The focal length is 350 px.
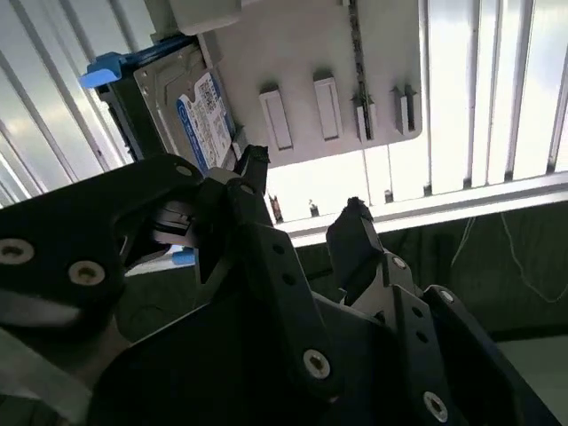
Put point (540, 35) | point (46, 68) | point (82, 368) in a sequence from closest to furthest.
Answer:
point (82, 368) < point (540, 35) < point (46, 68)

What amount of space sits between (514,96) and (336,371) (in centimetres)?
34.5

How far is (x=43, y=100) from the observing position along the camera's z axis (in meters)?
0.326

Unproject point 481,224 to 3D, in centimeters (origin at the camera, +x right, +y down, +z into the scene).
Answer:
(78.9, 5.0, 138.6)

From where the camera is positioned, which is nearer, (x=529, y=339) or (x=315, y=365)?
(x=315, y=365)

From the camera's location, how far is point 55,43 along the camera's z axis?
29.9cm

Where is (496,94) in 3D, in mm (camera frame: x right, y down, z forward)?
(192, -105, 312)

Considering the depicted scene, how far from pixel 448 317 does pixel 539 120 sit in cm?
31.0

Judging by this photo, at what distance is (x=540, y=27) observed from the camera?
28.3cm

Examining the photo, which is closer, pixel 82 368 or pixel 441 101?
pixel 82 368

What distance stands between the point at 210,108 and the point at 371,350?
22.3cm

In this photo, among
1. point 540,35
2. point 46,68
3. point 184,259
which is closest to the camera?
point 184,259

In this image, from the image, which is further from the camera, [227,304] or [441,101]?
[441,101]

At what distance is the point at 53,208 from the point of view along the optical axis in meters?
0.071

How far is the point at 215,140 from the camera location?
0.260 meters

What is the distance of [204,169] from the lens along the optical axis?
0.227 m

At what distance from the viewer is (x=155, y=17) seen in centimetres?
28.3

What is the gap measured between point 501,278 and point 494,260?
11.6cm

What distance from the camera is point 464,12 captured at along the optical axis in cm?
28.0

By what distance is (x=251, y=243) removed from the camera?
8.7 cm

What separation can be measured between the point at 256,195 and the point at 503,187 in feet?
1.127

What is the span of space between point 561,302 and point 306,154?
183.9 centimetres

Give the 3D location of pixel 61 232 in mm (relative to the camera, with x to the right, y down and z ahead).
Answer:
(-42, 4, 67)
